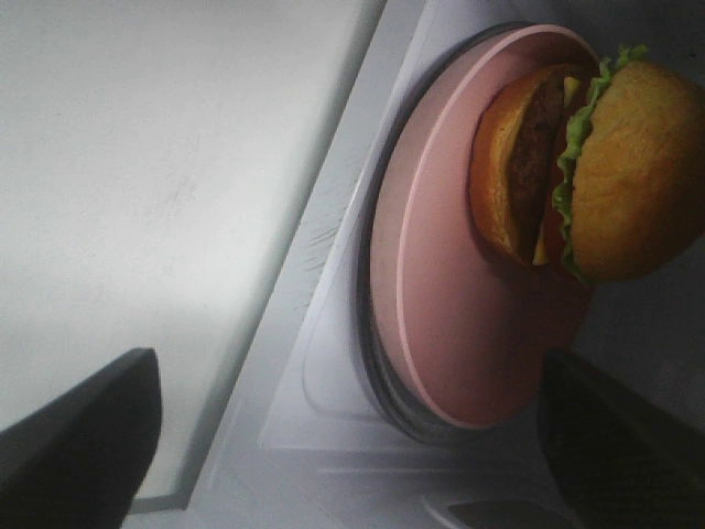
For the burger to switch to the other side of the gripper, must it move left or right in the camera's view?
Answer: left
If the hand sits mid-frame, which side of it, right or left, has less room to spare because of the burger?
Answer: right
